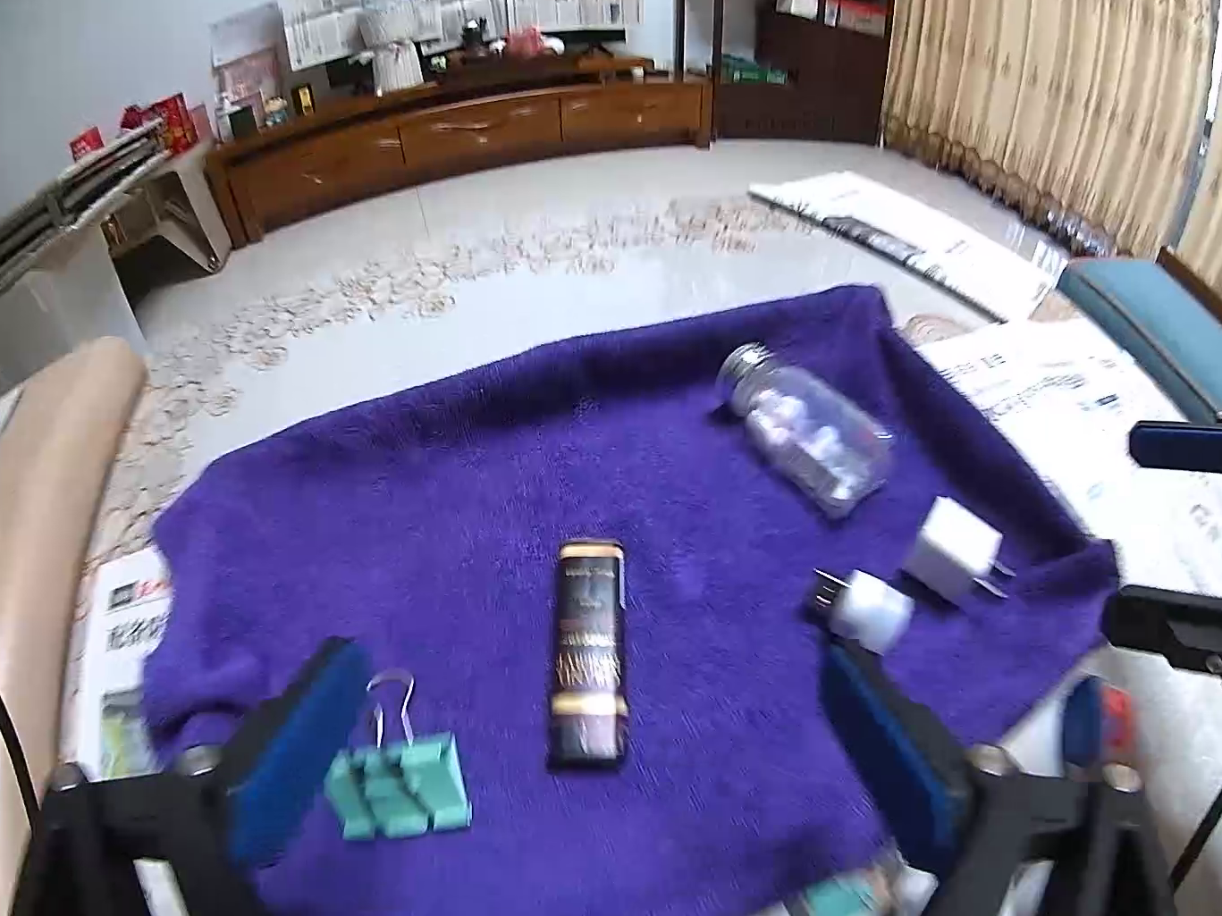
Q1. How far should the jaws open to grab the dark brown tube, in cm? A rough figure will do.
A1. 2 cm.

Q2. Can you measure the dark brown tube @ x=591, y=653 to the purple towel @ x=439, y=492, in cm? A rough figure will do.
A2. 10 cm.

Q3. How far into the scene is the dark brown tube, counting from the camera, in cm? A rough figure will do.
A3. 17 cm.

